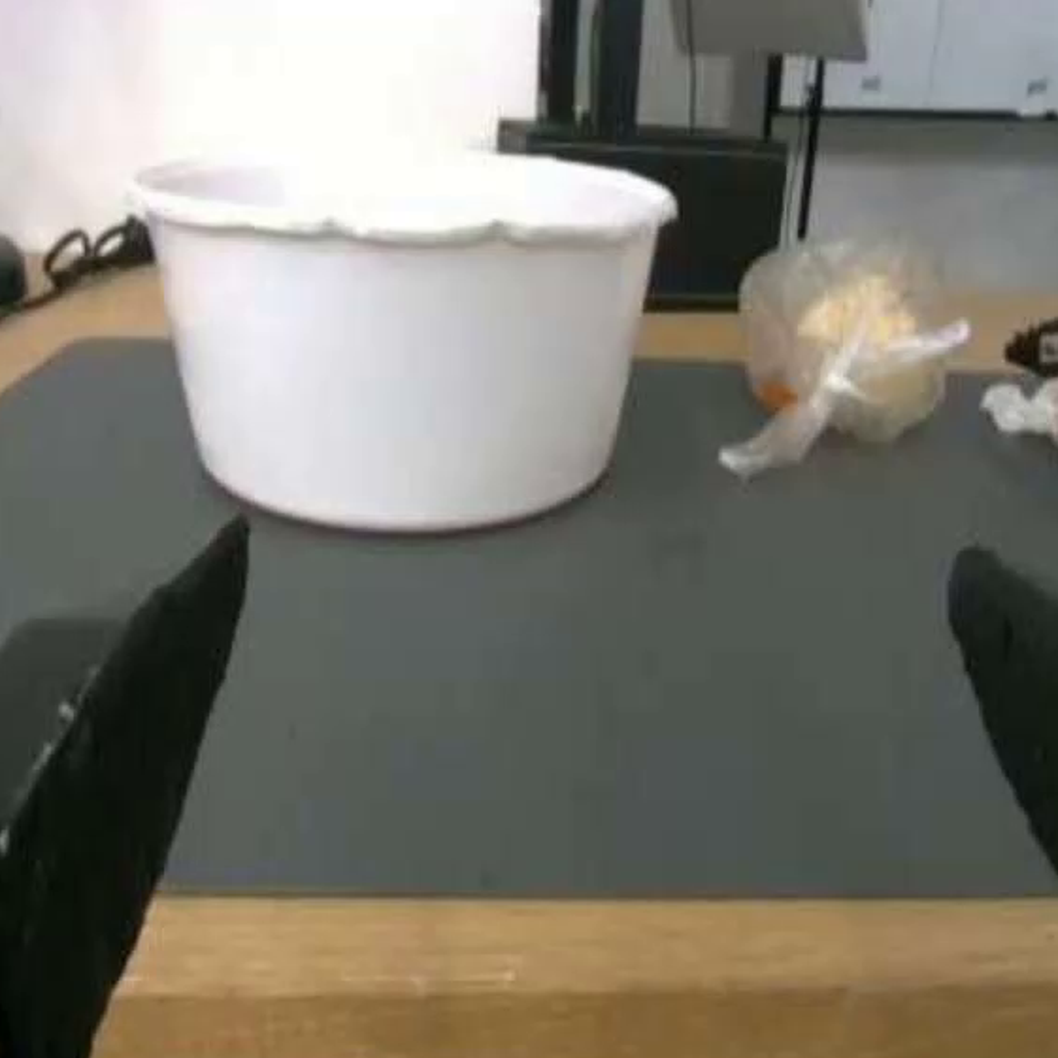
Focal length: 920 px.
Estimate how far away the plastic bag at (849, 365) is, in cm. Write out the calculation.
Physical size ≈ 9.3 cm
Edges: (749, 353), (943, 377)
Size in the image = √((943 − 749)² + (377 − 353)²) = 195 px
Distance = focal length × physical size ÷ size in the image = 920 × 9.3 ÷ 195 = 43.9 cm
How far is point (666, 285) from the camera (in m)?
0.67
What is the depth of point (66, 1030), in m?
0.09
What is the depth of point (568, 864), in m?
0.22
